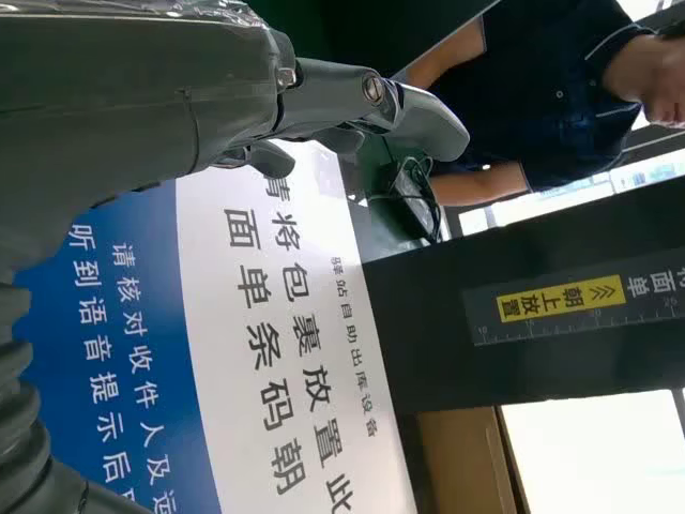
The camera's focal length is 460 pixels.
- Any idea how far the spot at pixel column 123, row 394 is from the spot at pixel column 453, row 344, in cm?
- 28.5 cm
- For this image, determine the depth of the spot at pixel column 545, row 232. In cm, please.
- 37.8 cm
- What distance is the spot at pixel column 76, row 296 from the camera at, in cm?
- 22.0 cm
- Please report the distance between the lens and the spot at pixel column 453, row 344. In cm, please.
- 42.0 cm
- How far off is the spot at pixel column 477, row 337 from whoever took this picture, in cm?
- 40.8 cm
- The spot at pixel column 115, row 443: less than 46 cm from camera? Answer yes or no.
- yes
